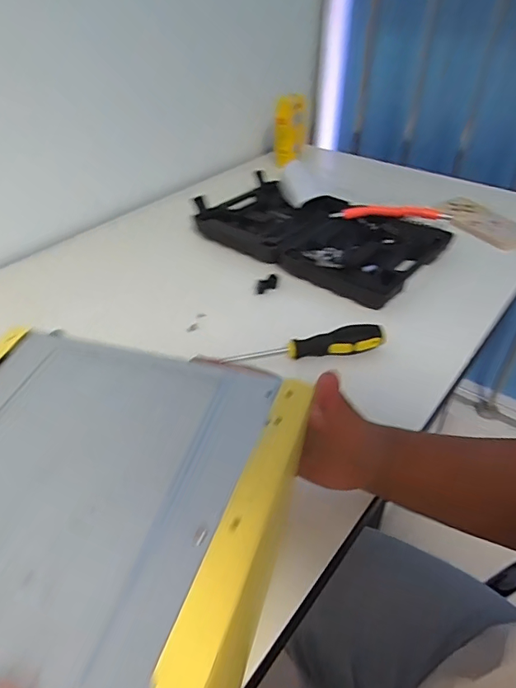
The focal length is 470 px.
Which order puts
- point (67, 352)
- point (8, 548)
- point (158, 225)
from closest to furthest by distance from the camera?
point (8, 548) → point (67, 352) → point (158, 225)

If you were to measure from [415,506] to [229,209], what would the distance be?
0.584 meters

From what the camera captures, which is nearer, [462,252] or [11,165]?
[462,252]

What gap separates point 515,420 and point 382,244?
90.8 centimetres

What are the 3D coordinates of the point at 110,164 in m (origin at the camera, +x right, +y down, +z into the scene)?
(-0.418, -0.510, 1.332)

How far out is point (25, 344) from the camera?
0.290 m

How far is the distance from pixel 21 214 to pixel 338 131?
3.784 feet

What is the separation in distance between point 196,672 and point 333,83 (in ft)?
5.676

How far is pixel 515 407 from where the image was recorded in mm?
1345

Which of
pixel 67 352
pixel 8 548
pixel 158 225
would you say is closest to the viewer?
pixel 8 548

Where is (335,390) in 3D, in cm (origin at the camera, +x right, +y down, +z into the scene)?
(4.7, 2.8, 28.7)

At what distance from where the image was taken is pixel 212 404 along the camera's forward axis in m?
0.245

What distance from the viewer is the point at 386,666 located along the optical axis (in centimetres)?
45.8

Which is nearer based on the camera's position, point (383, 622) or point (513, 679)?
point (513, 679)

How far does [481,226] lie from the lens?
0.769 metres

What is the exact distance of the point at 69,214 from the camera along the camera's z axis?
1408 millimetres

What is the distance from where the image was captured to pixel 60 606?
0.574ft

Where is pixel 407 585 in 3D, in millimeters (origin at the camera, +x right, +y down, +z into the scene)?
(165, 265, 516)

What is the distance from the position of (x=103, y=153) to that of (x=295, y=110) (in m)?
0.612

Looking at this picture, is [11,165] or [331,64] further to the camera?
[331,64]

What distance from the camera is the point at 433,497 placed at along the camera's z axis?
35.6 centimetres

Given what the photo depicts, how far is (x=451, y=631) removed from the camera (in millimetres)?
472

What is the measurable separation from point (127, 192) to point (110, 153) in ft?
0.402
